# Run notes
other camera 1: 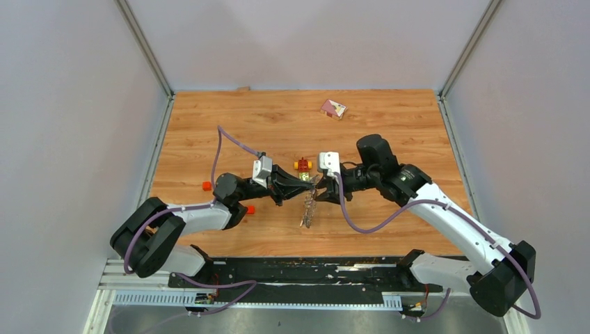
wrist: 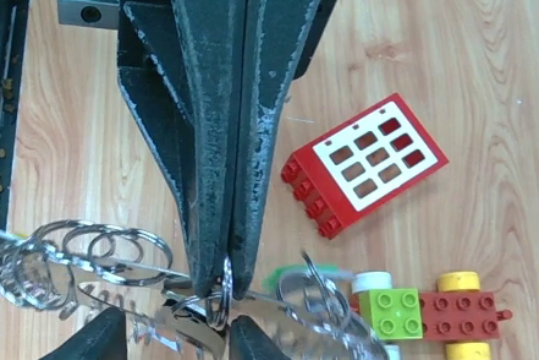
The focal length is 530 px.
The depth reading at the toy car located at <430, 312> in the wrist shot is 35 cm.
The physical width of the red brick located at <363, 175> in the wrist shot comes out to 6 cm.
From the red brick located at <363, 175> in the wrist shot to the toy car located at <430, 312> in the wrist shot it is 10 cm.
